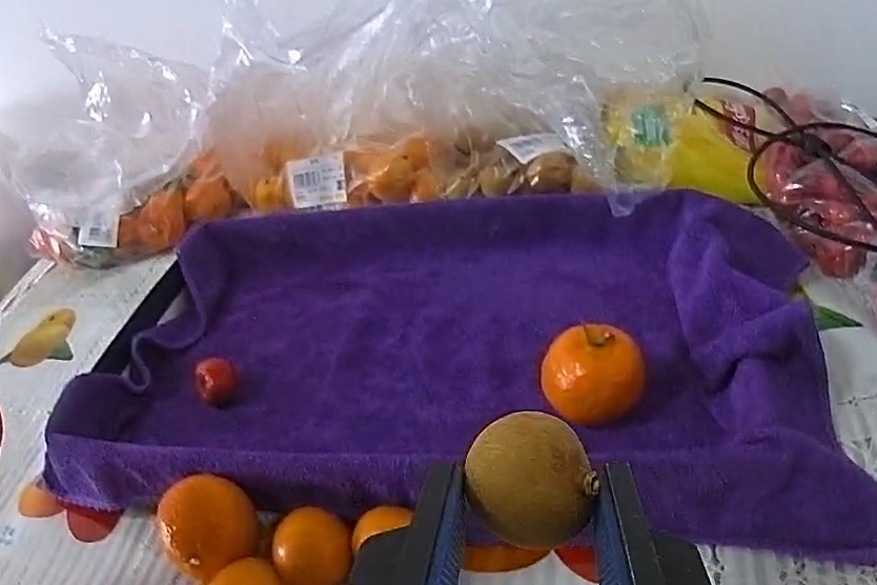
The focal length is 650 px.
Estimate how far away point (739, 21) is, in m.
0.481
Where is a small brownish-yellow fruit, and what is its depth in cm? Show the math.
Location: (530, 477)
Opposite edges: (499, 419), (561, 542)
Apparent size = √((561 − 499)² + (542 − 419)²) = 138 px
Actual size ≈ 2.5 cm
Distance = focal length × actual size / apparent size = 650 × 2.5 / 138 = 11.8 cm
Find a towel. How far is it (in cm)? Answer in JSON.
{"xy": [379, 335], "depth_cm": 34.4}
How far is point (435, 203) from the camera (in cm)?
39.3
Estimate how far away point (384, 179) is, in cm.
44.3
